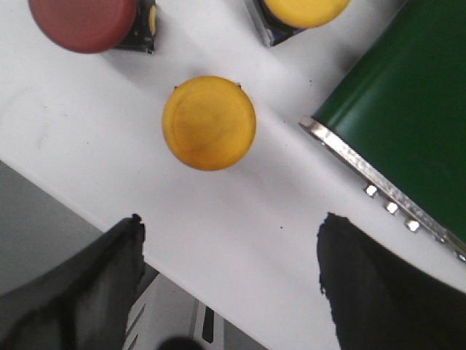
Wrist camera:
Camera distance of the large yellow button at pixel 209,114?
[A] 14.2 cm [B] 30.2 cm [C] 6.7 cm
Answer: A
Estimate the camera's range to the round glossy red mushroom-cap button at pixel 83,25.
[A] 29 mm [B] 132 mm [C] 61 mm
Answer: B
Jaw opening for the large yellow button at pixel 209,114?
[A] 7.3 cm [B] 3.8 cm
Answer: B
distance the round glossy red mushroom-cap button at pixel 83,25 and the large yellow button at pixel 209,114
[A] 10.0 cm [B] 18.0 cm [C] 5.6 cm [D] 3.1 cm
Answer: C
